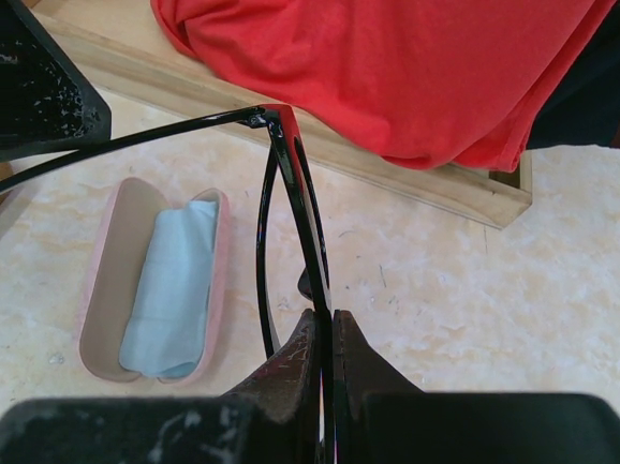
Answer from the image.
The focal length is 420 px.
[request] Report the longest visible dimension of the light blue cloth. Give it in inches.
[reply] 5.5 in.
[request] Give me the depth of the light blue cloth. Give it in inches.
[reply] 12.2 in.
